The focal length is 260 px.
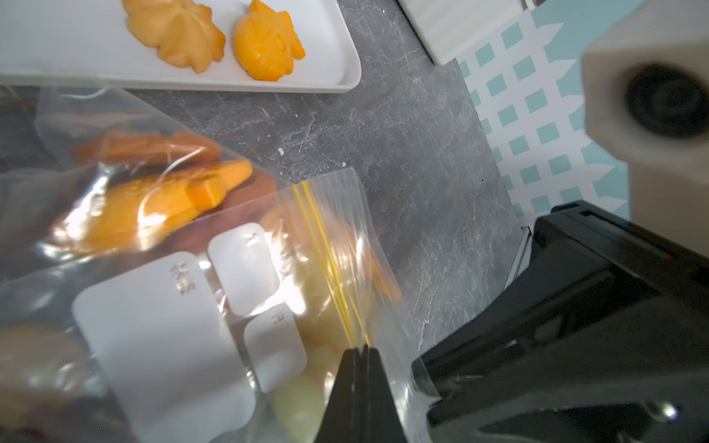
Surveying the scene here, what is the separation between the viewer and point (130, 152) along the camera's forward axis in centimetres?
9.0

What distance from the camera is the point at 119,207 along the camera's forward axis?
0.081 meters

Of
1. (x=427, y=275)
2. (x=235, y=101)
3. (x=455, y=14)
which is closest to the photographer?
(x=235, y=101)

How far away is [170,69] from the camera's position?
0.411ft

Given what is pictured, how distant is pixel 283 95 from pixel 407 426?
21.8 centimetres

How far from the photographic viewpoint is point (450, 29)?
0.345 meters

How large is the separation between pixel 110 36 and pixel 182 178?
0.077 metres

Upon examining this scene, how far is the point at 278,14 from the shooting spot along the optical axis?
0.168 metres

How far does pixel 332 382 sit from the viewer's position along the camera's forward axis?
4.07 inches

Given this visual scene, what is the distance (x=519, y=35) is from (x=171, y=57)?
562mm

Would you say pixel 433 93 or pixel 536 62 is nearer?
pixel 433 93

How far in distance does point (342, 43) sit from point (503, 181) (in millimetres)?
454

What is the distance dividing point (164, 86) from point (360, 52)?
0.194 m

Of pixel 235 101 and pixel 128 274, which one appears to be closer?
pixel 128 274

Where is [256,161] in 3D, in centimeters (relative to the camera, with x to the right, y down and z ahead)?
(-5.5, -3.2, 14.8)

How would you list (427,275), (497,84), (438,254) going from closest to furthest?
(427,275) < (438,254) < (497,84)

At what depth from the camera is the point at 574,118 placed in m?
0.443

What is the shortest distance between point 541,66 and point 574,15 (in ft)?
0.239

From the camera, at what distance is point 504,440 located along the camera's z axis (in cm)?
8.6

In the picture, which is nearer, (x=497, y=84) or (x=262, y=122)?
(x=262, y=122)

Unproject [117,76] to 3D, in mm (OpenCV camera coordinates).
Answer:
(-97, -56, 107)

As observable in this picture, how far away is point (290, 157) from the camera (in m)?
0.165

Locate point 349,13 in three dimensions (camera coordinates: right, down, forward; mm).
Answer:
(-5, -197, 260)
